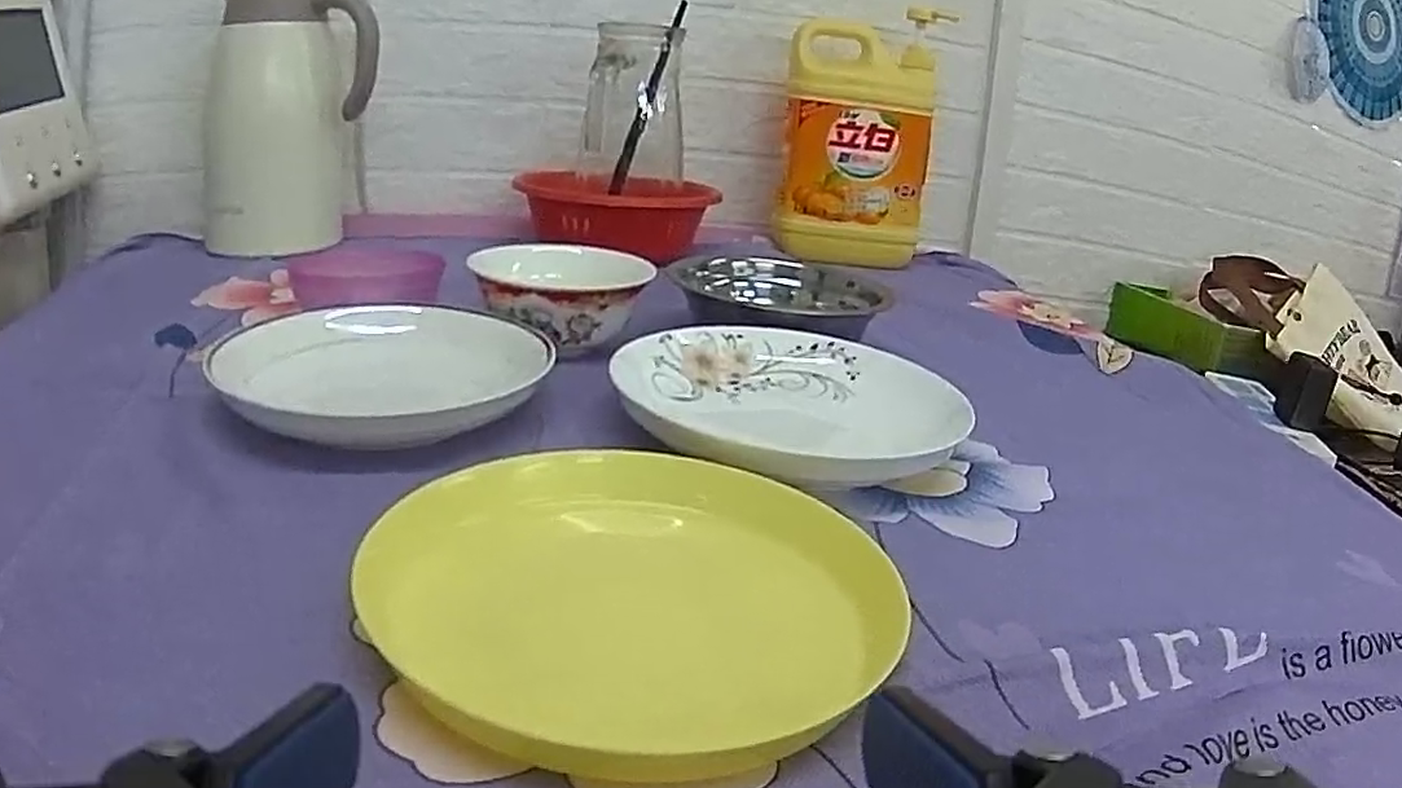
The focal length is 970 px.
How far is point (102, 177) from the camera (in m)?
0.83
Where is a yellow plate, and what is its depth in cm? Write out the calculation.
Location: (590, 613)
Endpoints: (359, 616), (909, 616)
Size in the image = 909 - 359 = 550 px
Actual size ≈ 17.1 cm
Depth = focal length · actual size / size in the image = 970 · 17.1 / 550 = 30.2 cm
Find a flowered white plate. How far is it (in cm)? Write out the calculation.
Location: (807, 409)
Endpoints: (610, 369), (960, 441)
Size in the image = √((960 - 610)² + (441 - 369)²) = 357 px
Actual size ≈ 17.0 cm
Depth = focal length · actual size / size in the image = 970 · 17.0 / 357 = 46.2 cm
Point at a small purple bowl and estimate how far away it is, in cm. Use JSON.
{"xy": [390, 281], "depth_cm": 53.6}
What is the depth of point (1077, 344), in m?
0.66
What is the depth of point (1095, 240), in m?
1.04
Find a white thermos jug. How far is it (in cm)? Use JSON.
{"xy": [281, 111], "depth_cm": 72.3}
